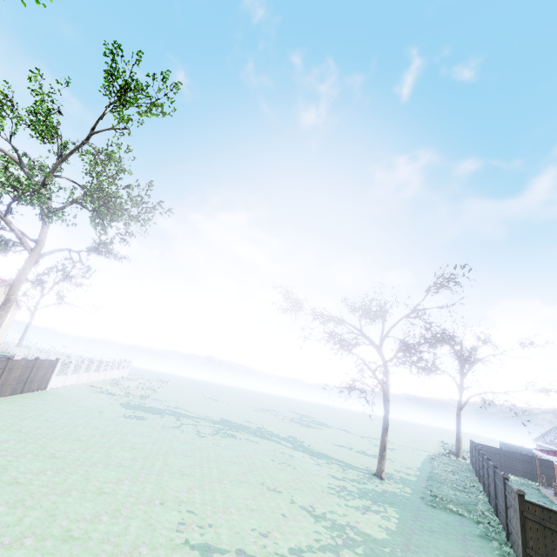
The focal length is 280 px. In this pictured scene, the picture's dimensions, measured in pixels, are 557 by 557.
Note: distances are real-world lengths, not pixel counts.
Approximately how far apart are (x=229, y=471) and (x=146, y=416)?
1100 centimetres

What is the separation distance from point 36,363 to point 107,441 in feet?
37.8

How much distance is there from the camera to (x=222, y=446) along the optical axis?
17422 mm

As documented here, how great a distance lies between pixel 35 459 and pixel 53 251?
99.6ft

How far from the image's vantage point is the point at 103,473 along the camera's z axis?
10430mm

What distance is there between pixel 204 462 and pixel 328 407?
7378 cm

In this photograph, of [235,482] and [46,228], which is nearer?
[235,482]

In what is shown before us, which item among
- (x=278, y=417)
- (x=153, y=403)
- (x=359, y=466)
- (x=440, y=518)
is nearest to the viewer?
(x=440, y=518)

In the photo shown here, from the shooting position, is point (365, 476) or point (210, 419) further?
point (210, 419)

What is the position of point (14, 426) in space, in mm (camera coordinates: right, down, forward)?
(-12700, 7093, 13391)

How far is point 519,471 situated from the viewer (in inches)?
1131

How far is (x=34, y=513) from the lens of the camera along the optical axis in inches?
290

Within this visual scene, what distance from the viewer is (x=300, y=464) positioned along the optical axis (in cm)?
1717

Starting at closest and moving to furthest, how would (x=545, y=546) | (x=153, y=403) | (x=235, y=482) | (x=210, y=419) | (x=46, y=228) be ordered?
(x=545, y=546), (x=235, y=482), (x=210, y=419), (x=153, y=403), (x=46, y=228)

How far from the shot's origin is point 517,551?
1036 cm

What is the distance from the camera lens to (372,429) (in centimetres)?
4744

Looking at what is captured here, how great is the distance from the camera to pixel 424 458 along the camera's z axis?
2922 centimetres

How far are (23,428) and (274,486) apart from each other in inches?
481

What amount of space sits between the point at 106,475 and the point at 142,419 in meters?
10.3

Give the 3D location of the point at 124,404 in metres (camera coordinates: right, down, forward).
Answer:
(-13.51, 11.00, 24.36)

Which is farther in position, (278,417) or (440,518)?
(278,417)

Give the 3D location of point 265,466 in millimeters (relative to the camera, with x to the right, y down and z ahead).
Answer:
(-734, 10249, 15148)

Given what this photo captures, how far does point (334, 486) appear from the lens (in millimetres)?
14477
